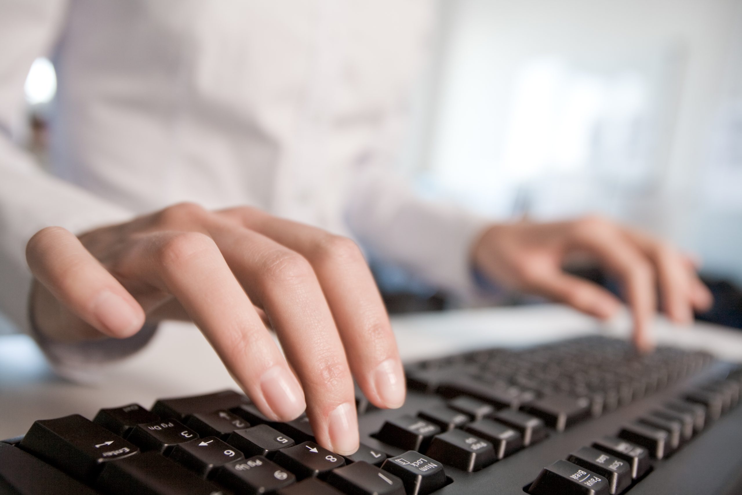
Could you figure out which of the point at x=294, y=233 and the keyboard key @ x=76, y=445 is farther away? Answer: The point at x=294, y=233
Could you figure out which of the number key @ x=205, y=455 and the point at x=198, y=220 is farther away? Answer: The point at x=198, y=220
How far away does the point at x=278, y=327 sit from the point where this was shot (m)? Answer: 0.205 m
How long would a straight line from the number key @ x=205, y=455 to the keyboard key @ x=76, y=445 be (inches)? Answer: 1.2 in
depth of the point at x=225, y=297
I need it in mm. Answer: 196 mm
